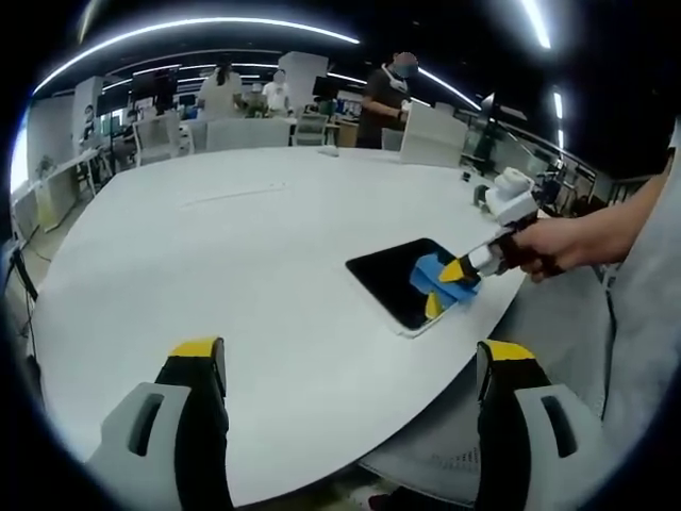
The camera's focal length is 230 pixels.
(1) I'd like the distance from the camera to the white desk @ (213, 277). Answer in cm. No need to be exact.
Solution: 31 cm
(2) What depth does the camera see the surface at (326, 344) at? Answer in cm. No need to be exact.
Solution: 25 cm
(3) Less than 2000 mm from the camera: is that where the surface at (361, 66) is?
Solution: no
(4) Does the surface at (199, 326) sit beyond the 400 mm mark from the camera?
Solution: no
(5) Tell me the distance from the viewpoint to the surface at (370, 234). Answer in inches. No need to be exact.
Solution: 20 in
